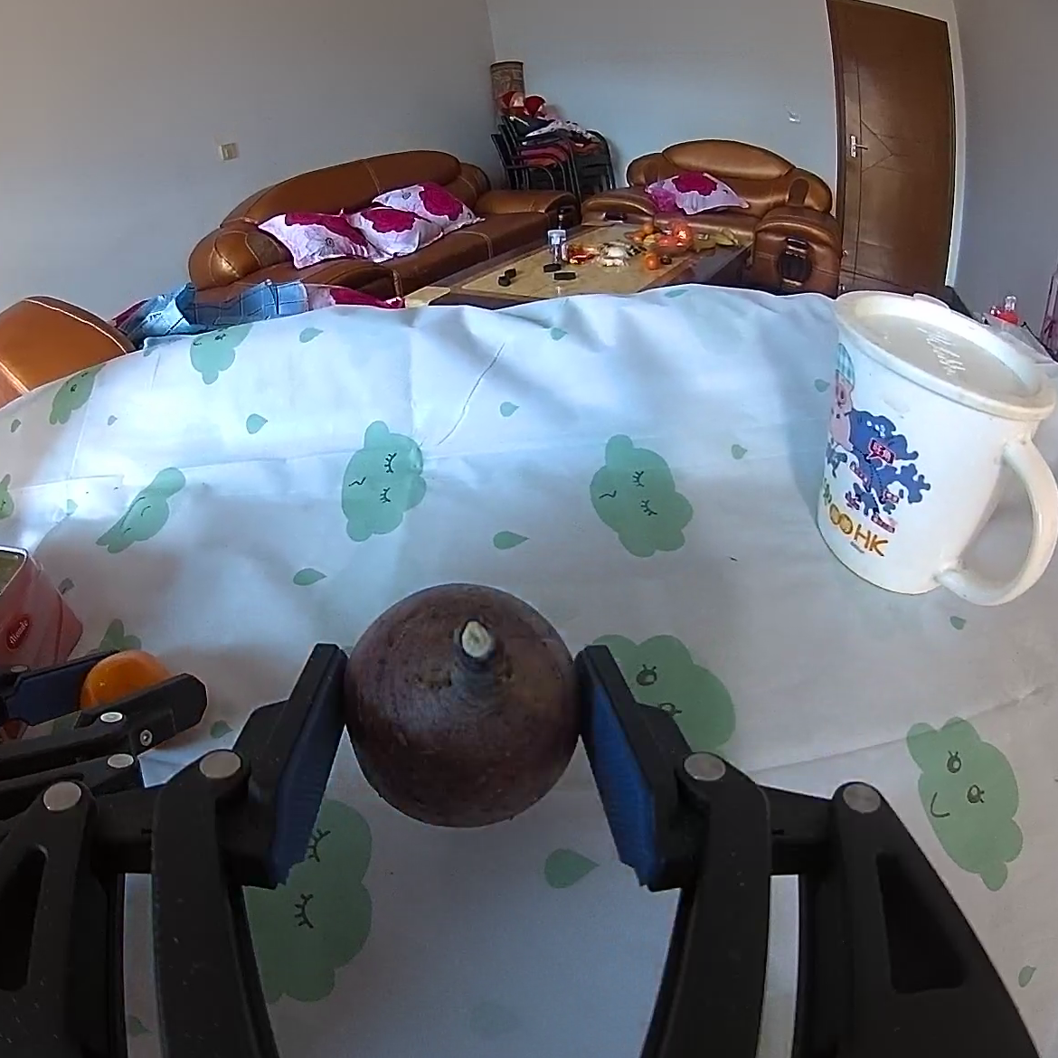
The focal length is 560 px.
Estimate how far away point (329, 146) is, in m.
2.609
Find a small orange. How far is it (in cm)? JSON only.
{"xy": [122, 673], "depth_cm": 16.1}
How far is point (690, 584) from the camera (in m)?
0.196
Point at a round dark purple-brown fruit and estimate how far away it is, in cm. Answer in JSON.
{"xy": [458, 684], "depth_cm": 9.3}
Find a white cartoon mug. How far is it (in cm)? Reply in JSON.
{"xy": [926, 468], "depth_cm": 13.6}
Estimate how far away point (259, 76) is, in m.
2.096
